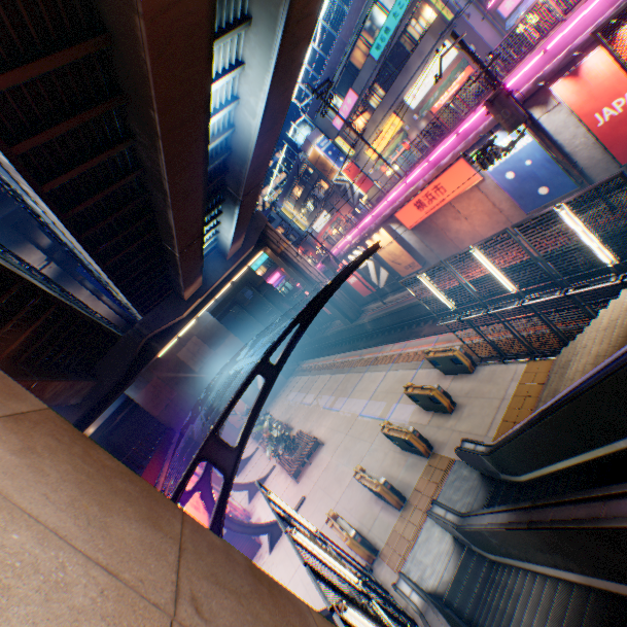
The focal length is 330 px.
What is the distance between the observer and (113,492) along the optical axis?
7.74 ft

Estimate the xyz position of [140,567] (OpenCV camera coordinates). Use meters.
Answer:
(-0.95, 1.39, 1.83)

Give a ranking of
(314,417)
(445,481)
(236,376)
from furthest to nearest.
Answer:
1. (314,417)
2. (236,376)
3. (445,481)

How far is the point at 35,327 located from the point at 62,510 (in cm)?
1733

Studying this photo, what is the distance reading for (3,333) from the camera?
517 inches

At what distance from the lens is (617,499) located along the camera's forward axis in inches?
115

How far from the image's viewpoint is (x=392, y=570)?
10159 millimetres

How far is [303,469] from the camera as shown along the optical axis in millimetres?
19964

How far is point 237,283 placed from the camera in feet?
149

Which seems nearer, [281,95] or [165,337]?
[281,95]

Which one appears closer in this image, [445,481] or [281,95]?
[445,481]

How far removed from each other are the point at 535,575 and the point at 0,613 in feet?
26.1

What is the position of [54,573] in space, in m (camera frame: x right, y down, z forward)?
(-1.07, 1.07, 1.37)

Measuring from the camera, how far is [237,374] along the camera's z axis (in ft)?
57.3

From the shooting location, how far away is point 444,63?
24.5 metres

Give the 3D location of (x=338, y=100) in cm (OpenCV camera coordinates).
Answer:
(246, -2145, 3279)

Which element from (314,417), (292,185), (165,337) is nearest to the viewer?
(314,417)

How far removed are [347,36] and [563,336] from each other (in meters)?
29.6

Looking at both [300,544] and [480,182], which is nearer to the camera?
[300,544]

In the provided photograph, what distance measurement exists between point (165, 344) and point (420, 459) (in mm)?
24475

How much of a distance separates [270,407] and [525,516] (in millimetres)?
35767

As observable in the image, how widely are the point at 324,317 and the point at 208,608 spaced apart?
4488 cm

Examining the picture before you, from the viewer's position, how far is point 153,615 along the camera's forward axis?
5.20ft
